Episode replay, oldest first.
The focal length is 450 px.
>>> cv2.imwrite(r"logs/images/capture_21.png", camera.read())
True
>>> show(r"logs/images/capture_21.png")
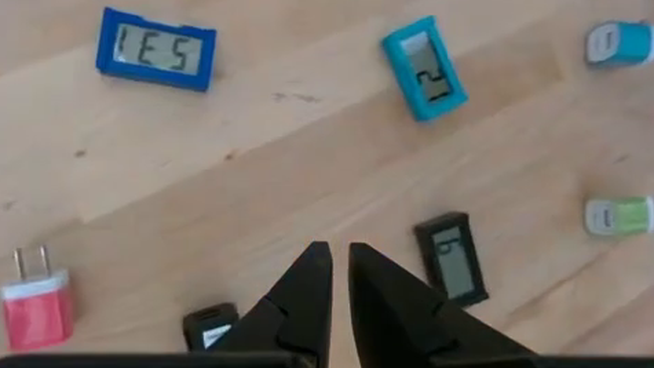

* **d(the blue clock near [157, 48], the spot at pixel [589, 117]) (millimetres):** 319
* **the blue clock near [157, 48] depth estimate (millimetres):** 243
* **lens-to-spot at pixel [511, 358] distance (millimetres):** 42
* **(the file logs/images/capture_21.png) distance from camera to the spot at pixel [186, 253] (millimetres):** 262
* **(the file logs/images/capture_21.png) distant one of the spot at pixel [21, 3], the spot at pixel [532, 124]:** spot at pixel [532, 124]
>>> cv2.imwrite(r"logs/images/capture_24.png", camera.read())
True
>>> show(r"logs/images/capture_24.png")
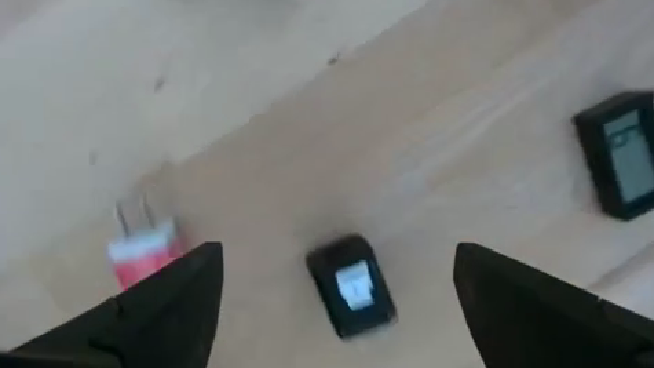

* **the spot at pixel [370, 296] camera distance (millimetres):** 206
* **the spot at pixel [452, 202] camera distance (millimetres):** 239
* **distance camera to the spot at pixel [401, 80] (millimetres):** 222
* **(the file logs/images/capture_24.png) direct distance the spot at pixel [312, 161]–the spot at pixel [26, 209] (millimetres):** 139
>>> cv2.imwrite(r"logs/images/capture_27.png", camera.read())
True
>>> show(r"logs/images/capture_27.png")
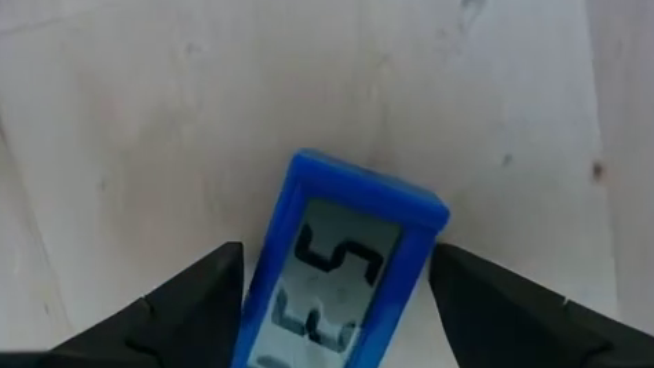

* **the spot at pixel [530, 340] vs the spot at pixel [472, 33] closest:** spot at pixel [530, 340]
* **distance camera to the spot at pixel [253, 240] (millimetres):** 106
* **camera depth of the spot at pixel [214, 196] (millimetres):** 105
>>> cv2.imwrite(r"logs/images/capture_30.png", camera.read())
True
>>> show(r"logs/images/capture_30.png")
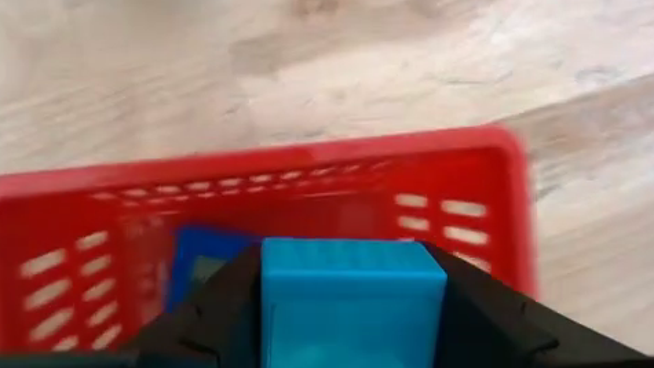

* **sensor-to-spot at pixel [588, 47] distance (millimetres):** 161
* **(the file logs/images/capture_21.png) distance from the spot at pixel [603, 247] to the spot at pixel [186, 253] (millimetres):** 317
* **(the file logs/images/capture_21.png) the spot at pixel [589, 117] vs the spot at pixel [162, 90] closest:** spot at pixel [162, 90]
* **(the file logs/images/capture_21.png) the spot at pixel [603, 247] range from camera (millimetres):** 363
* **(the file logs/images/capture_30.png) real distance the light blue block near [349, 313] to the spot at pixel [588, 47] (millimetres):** 138
